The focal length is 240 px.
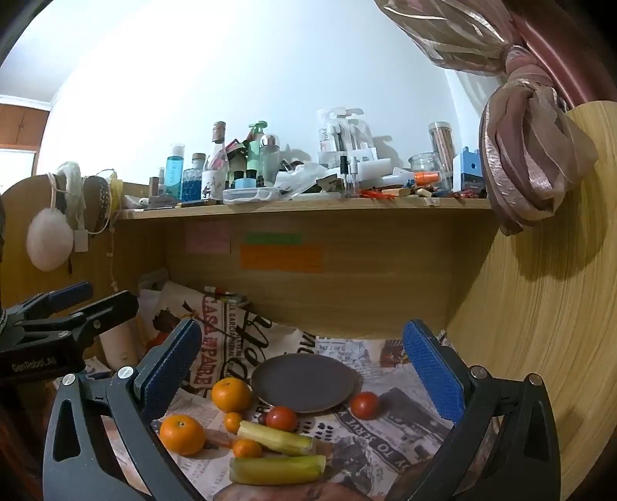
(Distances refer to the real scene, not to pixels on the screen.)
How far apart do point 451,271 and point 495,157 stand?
1.338ft

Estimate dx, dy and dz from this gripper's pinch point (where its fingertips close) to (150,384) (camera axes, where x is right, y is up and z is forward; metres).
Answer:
(-0.051, -0.006, -0.071)

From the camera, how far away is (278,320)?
59.4 centimetres

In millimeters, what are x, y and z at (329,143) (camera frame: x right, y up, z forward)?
(59, 241, 473)

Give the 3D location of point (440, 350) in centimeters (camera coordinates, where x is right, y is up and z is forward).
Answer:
(5.4, -3.7, 7.6)

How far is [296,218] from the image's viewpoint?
0.553 meters

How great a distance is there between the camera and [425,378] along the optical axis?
79mm

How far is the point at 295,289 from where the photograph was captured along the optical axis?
1.883 feet

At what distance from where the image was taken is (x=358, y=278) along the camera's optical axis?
0.539 m

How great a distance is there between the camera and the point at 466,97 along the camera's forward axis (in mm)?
366

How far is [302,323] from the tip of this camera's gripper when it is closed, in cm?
47.1

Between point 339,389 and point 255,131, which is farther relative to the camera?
point 255,131

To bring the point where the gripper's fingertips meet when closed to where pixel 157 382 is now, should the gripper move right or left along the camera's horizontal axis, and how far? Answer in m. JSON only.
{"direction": "left", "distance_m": 0.051}

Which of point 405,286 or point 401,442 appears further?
point 405,286

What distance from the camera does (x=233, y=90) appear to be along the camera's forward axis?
0.560 metres

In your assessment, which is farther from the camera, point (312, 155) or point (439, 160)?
point (312, 155)

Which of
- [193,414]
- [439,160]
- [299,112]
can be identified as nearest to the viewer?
[193,414]

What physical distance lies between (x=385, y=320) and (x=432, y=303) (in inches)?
4.88

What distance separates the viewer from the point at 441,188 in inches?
13.50

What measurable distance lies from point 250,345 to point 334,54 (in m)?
0.798

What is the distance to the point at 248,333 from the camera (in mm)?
505

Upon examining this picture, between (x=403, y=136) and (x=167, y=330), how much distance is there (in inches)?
28.99

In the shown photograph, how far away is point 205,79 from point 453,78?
2.431 feet

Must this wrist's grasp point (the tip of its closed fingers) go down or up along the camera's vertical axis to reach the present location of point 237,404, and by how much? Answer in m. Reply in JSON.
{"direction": "down", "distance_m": 0.201}

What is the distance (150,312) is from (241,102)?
0.614 metres

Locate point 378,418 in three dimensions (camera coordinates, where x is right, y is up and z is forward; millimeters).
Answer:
(126, -269, 310)

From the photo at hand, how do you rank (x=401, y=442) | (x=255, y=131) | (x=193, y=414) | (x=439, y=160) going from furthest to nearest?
(x=255, y=131), (x=439, y=160), (x=193, y=414), (x=401, y=442)
